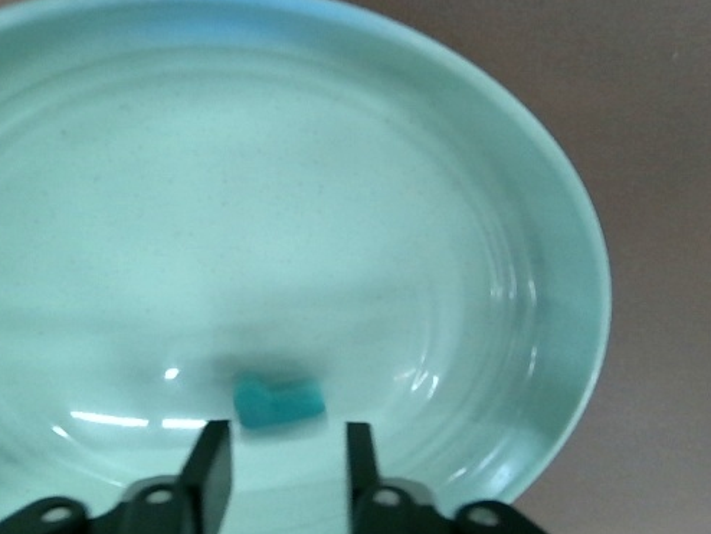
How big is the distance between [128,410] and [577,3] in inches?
6.32

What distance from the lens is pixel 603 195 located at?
15.5 centimetres

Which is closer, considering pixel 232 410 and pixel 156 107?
pixel 156 107

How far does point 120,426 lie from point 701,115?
184 millimetres

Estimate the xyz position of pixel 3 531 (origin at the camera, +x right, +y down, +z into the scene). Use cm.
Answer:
(-6.7, 5.1, 10.3)

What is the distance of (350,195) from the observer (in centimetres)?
13.7

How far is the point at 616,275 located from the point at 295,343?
98 mm

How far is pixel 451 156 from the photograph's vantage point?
131 mm

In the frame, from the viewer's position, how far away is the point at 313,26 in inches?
3.90

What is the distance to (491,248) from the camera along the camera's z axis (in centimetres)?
14.9

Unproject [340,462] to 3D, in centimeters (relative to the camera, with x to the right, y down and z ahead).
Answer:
(-0.5, 6.6, 19.0)

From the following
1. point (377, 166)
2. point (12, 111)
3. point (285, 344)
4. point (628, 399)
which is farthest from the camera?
point (628, 399)

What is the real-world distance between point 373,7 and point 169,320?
94 mm

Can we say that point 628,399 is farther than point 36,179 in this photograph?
Yes

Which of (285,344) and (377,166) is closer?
(377,166)

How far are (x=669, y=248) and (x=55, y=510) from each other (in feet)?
0.567

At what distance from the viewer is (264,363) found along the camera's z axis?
16.2 cm

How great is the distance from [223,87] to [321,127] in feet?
0.077

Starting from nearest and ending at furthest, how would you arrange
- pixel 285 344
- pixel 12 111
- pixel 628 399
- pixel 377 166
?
pixel 12 111, pixel 377 166, pixel 285 344, pixel 628 399

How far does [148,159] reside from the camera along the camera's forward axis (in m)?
0.123

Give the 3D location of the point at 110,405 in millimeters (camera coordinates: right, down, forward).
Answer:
(-72, 41, 161)

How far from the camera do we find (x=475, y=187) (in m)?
0.137

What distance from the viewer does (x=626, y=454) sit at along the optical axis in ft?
0.729
